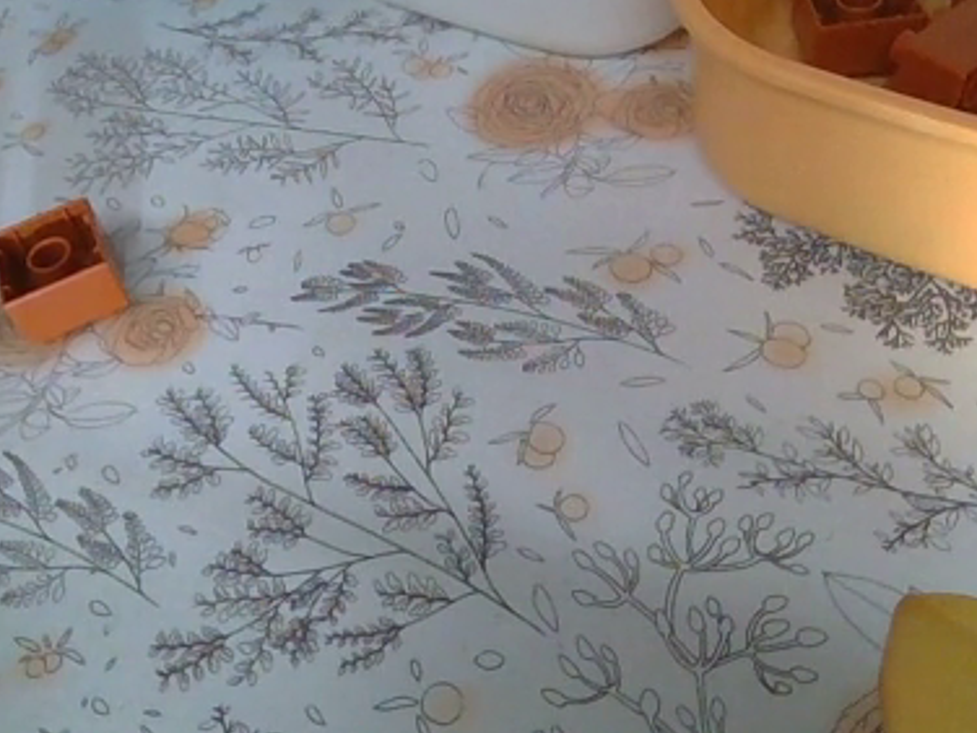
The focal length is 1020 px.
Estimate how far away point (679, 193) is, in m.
0.304
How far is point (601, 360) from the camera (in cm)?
26.9
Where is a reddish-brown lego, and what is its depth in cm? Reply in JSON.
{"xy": [58, 274], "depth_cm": 29.2}
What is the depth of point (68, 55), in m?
0.399
